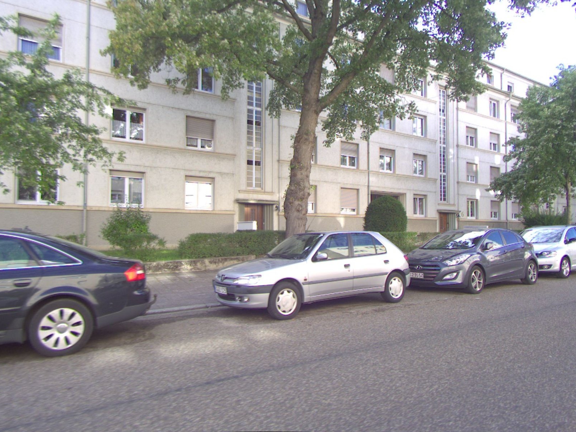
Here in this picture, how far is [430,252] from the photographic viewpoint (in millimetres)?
8297

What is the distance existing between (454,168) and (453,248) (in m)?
25.1

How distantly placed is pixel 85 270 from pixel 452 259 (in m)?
7.23

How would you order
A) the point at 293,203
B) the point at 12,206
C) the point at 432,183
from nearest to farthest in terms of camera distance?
the point at 293,203, the point at 12,206, the point at 432,183

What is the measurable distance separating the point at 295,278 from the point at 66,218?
534 inches

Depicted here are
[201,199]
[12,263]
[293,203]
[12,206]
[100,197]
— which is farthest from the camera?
[201,199]

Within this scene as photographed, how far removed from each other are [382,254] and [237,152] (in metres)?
14.2

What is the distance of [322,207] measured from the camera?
2280cm

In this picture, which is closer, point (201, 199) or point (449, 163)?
point (201, 199)

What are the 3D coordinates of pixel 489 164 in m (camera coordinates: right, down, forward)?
(18.63, -4.60, 33.75)

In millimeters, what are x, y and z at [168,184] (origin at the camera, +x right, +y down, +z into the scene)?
(-6029, -1508, 17553)

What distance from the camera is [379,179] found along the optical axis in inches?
1008

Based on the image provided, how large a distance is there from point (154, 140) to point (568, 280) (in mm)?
16709

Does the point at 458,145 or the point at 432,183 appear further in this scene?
the point at 458,145

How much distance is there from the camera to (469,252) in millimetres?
8047

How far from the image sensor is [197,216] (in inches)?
721

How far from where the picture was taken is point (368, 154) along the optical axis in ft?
82.3

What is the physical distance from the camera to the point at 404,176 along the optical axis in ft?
88.8

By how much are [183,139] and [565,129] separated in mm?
20262

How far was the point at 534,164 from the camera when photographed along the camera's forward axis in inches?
860

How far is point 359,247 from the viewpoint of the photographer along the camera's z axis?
7.39m

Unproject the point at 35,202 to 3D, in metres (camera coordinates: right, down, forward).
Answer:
(-10.65, -0.54, 14.49)

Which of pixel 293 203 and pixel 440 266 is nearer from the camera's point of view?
pixel 440 266
